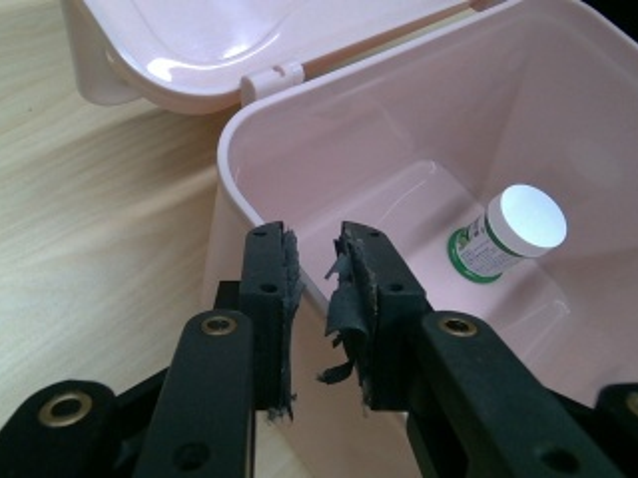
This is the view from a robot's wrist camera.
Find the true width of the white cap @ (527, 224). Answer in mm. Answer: Approx. 38 mm
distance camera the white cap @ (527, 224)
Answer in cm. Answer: Approx. 23.1 cm
